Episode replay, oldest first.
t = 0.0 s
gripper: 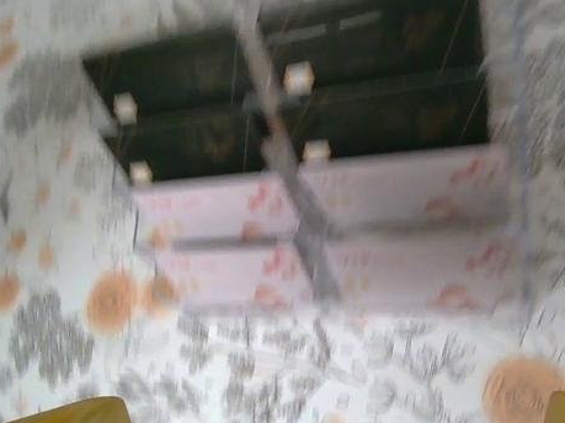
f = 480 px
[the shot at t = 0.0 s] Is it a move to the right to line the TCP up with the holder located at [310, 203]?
no

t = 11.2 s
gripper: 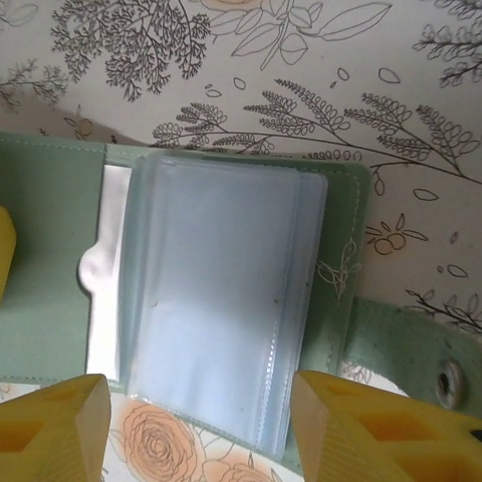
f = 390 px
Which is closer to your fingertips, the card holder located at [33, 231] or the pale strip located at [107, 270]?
the pale strip

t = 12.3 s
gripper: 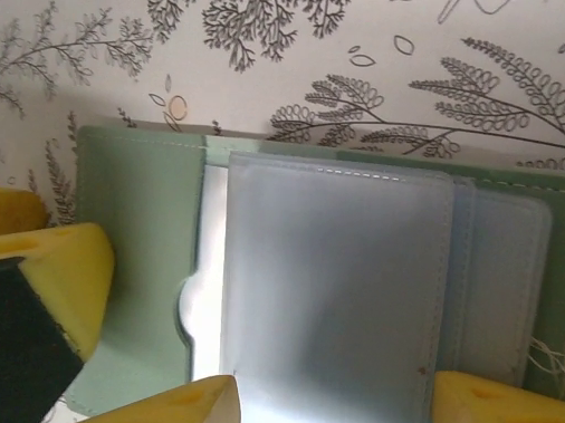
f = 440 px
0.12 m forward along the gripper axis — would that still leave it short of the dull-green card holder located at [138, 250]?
no

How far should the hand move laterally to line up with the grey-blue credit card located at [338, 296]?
right 0.001 m

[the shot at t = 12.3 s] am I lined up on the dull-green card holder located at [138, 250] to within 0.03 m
no

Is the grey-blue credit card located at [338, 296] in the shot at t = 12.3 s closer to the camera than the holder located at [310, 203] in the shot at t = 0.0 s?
yes

